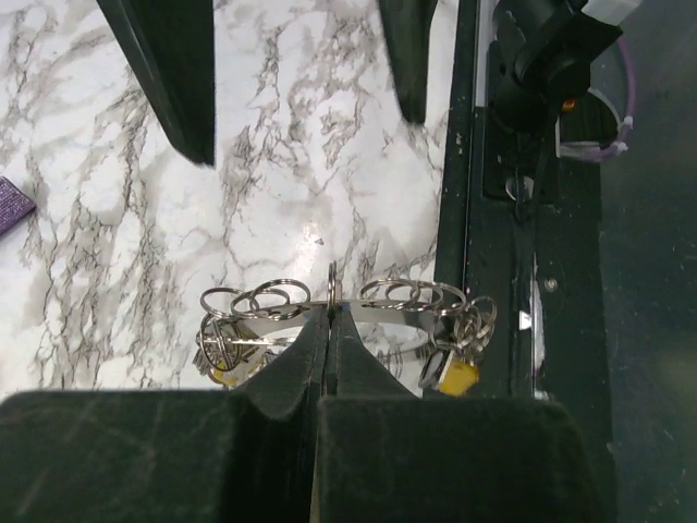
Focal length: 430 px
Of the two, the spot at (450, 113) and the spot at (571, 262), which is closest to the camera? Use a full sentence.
Depth-wise, of the spot at (450, 113) and the spot at (571, 262), the nearer is the spot at (571, 262).
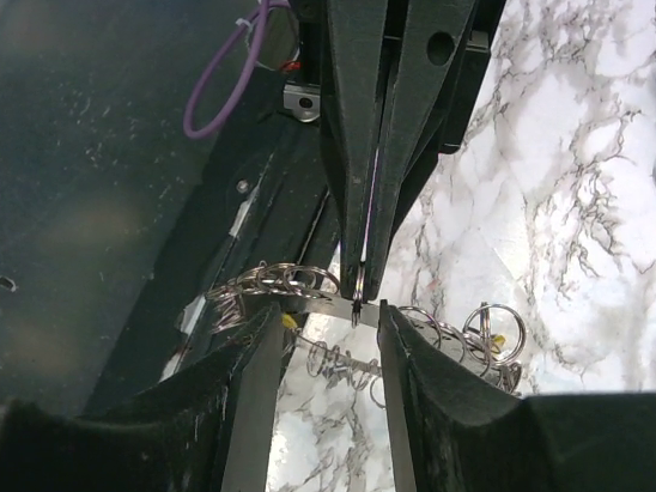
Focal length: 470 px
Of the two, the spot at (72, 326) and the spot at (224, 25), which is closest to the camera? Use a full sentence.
Depth-wise, of the spot at (72, 326) and the spot at (224, 25), the nearer is the spot at (72, 326).
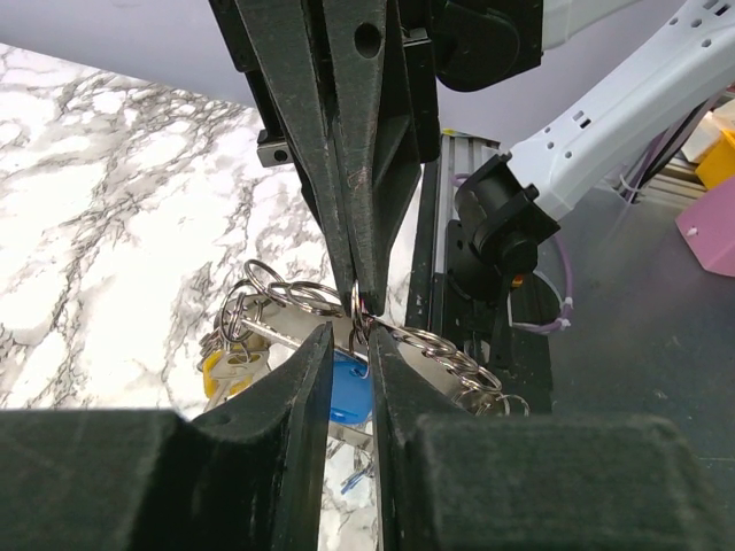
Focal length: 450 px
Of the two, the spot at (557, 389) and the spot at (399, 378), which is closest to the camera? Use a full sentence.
Depth-wise, of the spot at (557, 389) and the spot at (399, 378), the nearer is the spot at (399, 378).
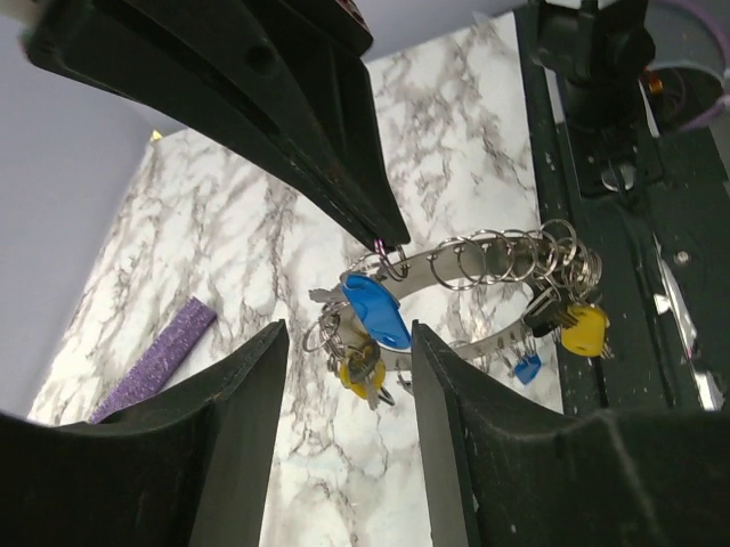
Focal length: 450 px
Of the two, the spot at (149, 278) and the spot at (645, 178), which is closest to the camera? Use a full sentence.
Depth-wise, of the spot at (149, 278) and the spot at (645, 178), the nearer is the spot at (645, 178).
